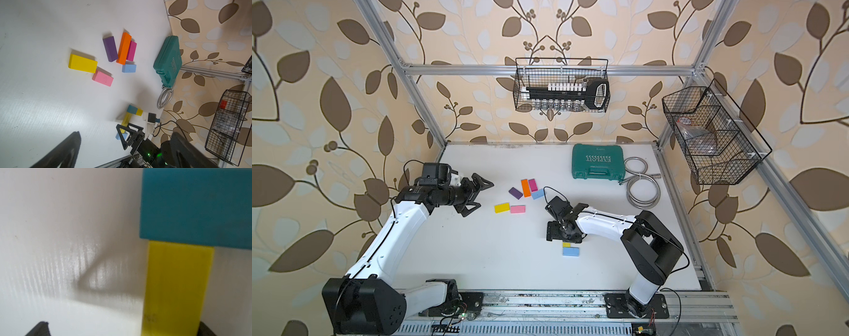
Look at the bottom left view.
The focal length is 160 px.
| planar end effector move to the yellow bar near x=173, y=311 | Right: 3 cm, then up: 2 cm |
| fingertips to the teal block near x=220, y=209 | 8 cm |
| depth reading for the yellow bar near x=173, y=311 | 9 cm |
